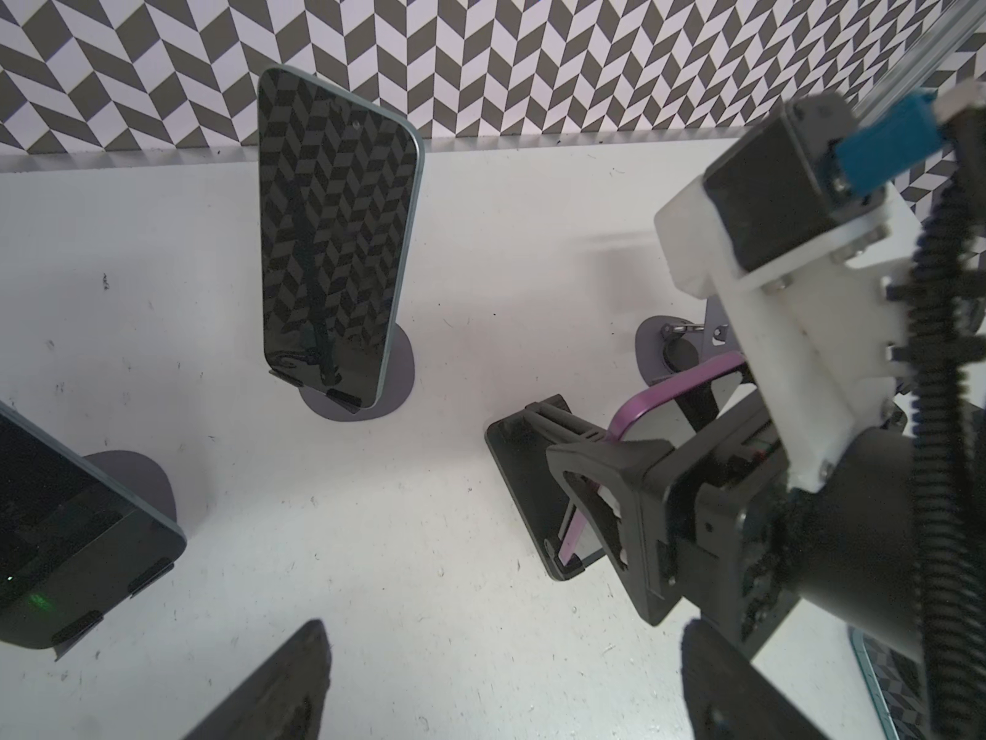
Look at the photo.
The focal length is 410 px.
Pushing the black stand @ (x=401, y=361) to the phone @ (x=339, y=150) moves it, in depth from the camera, closer
the way the phone has to move sideways to be horizontally centred in the shot: right.
The way the phone must go, vertically in the frame, to land at the black stand @ (x=401, y=361) is down.
The correct sideways move for the gripper to avoid the black stand @ (x=401, y=361) is to the right.
